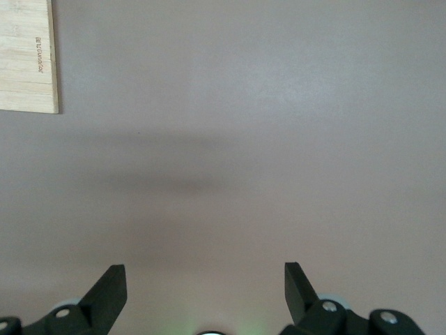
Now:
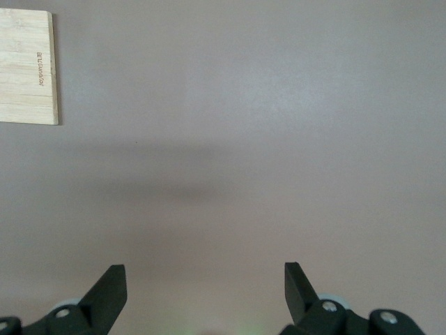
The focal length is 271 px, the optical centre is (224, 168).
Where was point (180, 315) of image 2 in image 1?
[182, 308]
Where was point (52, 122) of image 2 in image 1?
[52, 111]
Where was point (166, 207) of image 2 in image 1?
[169, 200]
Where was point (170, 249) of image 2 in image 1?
[172, 242]
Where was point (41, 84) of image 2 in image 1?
[40, 71]
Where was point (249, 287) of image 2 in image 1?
[251, 282]
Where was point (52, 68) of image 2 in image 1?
[52, 54]
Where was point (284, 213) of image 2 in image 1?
[289, 207]
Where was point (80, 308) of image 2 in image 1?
on the gripper
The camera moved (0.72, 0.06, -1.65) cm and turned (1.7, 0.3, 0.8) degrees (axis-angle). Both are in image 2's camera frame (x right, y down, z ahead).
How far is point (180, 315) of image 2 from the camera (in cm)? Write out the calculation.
Same point in image 1: (182, 308)
Lens distortion: small
With the camera's turn undone = (182, 308) rotated by (-1.7, -0.3, -0.8) degrees = (182, 319)
Disparity in y = 319 - 315 = 4 px, too small to triangulate
Estimated depth ~ 70.5 cm
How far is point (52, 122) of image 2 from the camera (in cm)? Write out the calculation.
Same point in image 1: (52, 111)
Lens distortion: small
With the camera's turn undone = (52, 111) rotated by (-1.7, -0.3, -0.8) degrees = (50, 122)
Disparity in x = 50 - 52 = -2 px, too small to triangulate
Estimated depth ~ 61.0 cm
